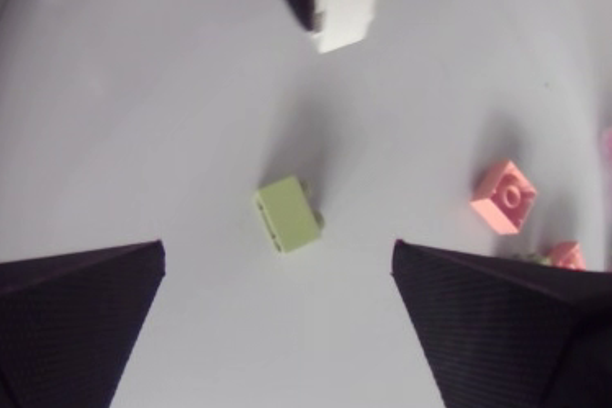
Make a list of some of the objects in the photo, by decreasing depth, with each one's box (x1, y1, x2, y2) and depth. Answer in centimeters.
1. pink toy block: [471, 161, 537, 234], 19.0 cm
2. pink toy block: [548, 241, 586, 270], 18.6 cm
3. green toy block: [255, 177, 321, 252], 16.2 cm

